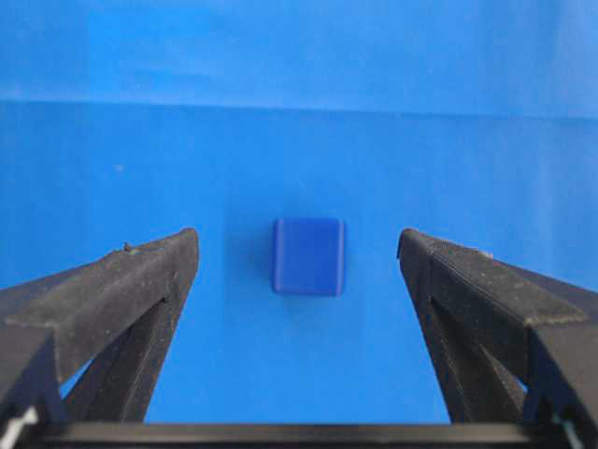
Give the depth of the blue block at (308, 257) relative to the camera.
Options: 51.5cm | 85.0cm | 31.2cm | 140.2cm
31.2cm
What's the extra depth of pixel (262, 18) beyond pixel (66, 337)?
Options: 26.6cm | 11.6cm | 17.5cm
26.6cm
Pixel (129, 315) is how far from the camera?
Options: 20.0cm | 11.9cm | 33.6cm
11.9cm
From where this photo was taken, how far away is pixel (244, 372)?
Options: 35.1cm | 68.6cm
35.1cm
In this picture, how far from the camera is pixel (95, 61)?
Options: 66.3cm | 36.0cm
36.0cm
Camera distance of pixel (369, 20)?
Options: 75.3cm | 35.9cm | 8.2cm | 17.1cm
35.9cm
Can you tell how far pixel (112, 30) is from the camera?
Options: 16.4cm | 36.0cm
36.0cm
